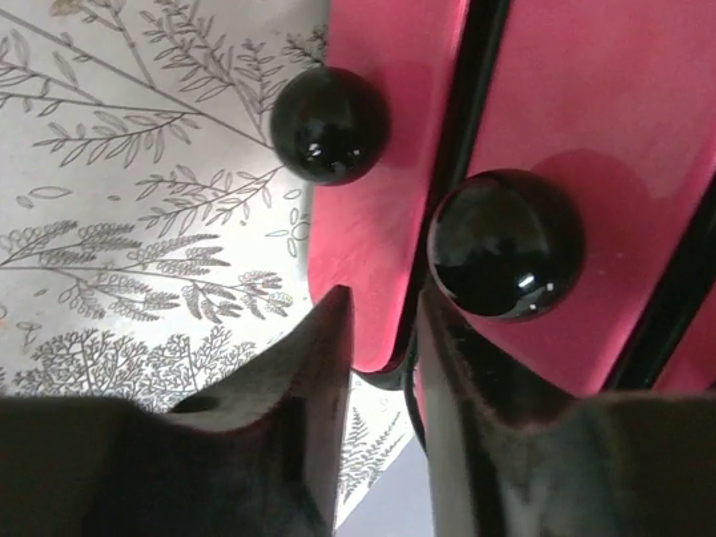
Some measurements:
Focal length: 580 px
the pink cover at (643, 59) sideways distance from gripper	43 mm to the right.
